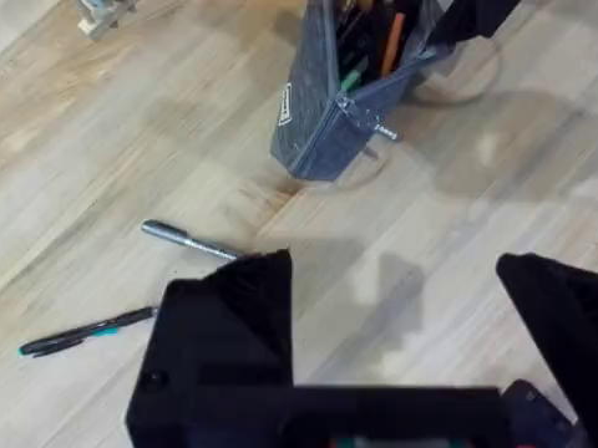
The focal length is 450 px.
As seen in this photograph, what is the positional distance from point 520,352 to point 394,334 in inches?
5.07

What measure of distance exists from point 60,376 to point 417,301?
1.171ft

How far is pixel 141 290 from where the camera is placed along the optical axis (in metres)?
0.445

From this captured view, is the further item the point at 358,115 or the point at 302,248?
the point at 302,248

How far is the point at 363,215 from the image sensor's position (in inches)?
18.33

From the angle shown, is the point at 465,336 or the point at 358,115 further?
the point at 465,336

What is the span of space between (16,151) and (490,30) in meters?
0.457

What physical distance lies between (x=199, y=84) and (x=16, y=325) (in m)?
0.300

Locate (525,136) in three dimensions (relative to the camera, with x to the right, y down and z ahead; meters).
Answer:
(0.239, -0.093, 0.485)

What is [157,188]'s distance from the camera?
457 mm

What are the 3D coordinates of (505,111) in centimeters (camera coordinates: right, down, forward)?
(21.9, -12.0, 48.6)

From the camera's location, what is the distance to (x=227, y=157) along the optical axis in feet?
1.525

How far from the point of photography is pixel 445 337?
0.456 meters

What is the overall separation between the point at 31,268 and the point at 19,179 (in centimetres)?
9.0

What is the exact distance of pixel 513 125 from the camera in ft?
1.592

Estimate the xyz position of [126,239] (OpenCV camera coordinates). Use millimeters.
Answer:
(-172, 16, 450)

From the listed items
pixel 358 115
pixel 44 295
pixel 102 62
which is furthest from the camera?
pixel 102 62

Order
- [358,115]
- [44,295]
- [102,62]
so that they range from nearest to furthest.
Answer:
[358,115] < [44,295] < [102,62]

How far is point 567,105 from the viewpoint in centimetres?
49.1

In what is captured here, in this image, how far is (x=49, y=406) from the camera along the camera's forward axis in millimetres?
428

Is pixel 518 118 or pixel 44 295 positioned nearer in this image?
pixel 44 295

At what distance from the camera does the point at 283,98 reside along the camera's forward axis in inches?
17.84

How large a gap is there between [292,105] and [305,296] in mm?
187
